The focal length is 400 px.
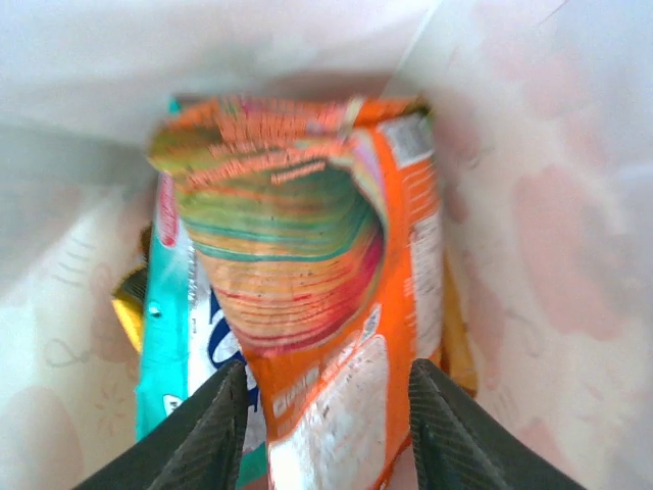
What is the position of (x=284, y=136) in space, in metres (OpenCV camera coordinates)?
(-0.010, -0.028, 0.104)

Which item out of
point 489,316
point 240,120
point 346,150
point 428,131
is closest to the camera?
point 240,120

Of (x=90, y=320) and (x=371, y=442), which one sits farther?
(x=90, y=320)

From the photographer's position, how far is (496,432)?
0.06 m

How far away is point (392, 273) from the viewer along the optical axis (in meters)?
0.14

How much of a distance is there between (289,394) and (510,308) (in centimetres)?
9.9

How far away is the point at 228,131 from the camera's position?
9.5 cm

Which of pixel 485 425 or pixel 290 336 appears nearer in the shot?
pixel 485 425

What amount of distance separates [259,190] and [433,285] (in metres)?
0.09

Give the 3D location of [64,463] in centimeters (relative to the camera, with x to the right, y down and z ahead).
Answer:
(-9.7, 8.3, 14.7)

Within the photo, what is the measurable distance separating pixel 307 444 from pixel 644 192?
105 mm

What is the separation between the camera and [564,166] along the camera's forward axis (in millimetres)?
107

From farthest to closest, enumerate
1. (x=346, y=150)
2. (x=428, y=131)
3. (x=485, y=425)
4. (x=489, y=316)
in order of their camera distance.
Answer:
(x=489, y=316)
(x=428, y=131)
(x=346, y=150)
(x=485, y=425)

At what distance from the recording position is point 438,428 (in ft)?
0.25

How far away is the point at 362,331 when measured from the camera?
126 millimetres

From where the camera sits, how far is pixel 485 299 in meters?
0.18

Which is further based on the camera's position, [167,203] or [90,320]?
[90,320]

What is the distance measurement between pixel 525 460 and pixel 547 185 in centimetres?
8.5

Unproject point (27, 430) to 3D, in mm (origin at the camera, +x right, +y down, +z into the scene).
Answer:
(-101, 64, 135)

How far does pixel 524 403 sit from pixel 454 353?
0.05 m

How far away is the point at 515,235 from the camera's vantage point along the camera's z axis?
14.2 centimetres

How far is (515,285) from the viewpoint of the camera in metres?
0.15

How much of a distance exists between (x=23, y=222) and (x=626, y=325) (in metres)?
0.17
